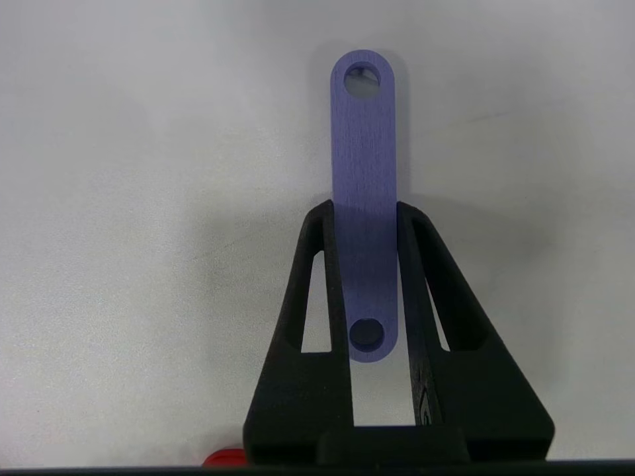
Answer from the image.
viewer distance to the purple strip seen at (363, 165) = 11.4 cm.
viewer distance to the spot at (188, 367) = 13.4 cm.
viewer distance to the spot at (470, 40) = 12.1 cm.
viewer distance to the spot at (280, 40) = 12.5 cm.
